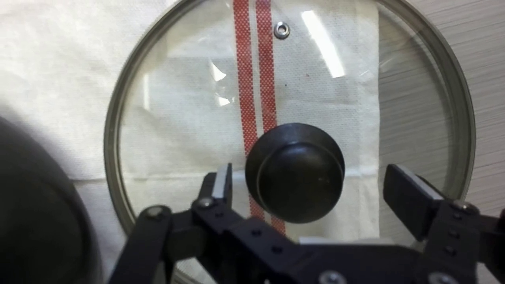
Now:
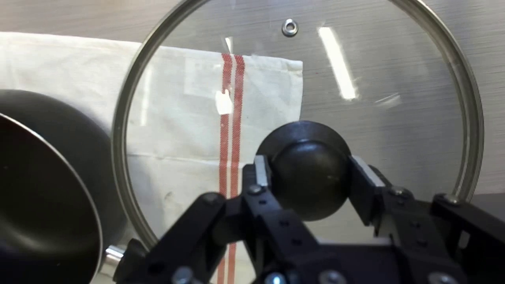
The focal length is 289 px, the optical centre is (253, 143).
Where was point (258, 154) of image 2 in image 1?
moved
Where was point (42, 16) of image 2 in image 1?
out of view
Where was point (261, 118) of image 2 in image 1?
[310, 85]
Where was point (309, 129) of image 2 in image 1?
moved
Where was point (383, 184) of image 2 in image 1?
on the gripper
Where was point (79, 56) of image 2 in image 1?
out of view
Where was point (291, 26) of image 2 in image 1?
out of view
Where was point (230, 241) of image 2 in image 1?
on the gripper
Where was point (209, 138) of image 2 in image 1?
[223, 134]
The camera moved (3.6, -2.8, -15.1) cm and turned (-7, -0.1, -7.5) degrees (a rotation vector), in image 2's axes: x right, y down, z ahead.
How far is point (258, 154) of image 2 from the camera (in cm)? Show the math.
Same point in image 1: it moved, so can't triangulate
Depth by eye: about 16.7 cm
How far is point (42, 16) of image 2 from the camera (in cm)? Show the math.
Same point in image 1: out of view, so can't triangulate
Depth by eye: about 31.6 cm
